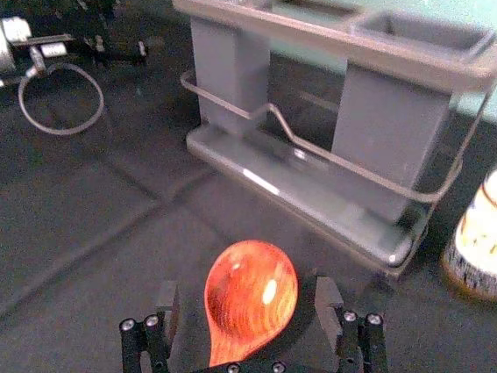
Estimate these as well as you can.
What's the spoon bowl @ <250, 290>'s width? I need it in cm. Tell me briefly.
The spoon bowl @ <250, 290> measures 6.0 cm across.
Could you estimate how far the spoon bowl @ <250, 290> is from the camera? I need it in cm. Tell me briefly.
The camera is separated from the spoon bowl @ <250, 290> by 23.1 cm.
